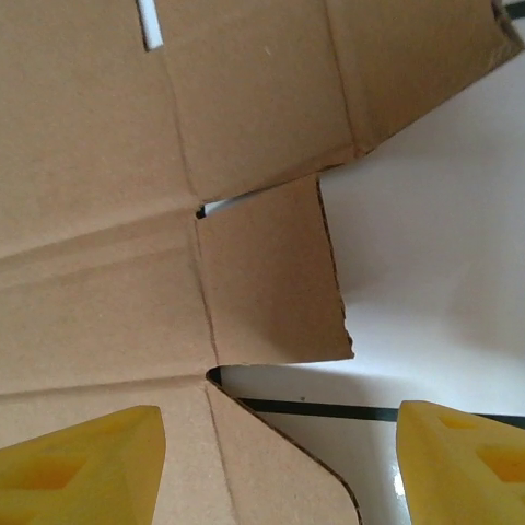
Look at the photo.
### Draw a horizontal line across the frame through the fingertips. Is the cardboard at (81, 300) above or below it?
above

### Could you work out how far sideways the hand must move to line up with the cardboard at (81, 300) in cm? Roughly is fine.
7 cm left

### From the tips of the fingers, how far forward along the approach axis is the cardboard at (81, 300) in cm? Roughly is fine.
7 cm

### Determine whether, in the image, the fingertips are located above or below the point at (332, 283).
below

